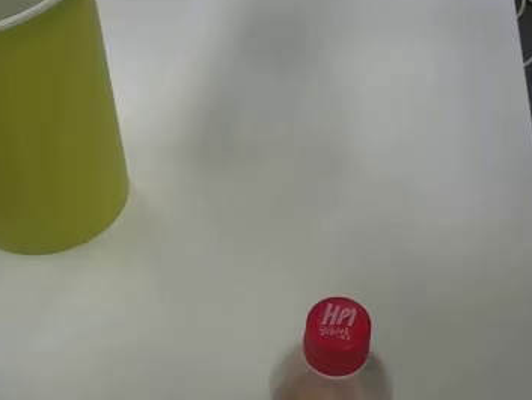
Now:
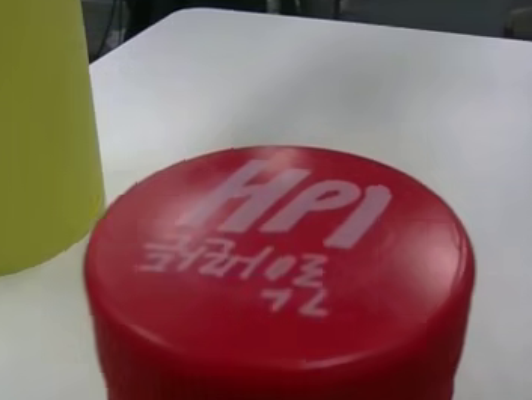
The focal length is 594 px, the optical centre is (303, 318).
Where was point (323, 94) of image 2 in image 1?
[258, 49]
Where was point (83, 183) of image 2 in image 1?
[115, 175]
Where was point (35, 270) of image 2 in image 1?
[95, 240]
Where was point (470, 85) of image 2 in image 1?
[373, 27]
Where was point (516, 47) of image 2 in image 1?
out of view
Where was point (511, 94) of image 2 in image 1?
[405, 34]
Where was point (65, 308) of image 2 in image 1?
[127, 266]
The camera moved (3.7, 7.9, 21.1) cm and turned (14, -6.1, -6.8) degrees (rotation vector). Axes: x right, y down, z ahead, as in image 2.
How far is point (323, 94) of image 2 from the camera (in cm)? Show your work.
In image 1: (258, 49)
Lens distortion: small
Without the rotation = (258, 49) rotated by (-14, 6.1, 6.8) degrees = (344, 210)
Parallax in y = 210 - 94 = 116 px
Pixels from centre = 210 - 318 = -108 px
Depth = (focal length * move down - pixels from centre * move ahead) / parallax = (594 * 7.9 - (-108) * 21.1) / 116 = (4692.6 - (-2278.8)) / 116 = 6971.4 / 116 = 60.1 cm
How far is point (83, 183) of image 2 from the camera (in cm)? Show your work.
In image 1: (115, 175)
Lens distortion: small
Without the rotation = (115, 175) rotated by (-14, 6.1, 6.8) degrees = (196, 308)
Parallax in y = 308 - 183 = 125 px
Pixels from centre = 308 - 318 = -10 px
Depth = (focal length * move down - pixels from centre * move ahead) / parallax = (594 * 7.9 - (-10) * 21.1) / 125 = (4692.6 - (-211)) / 125 = 4903.6 / 125 = 39.2 cm
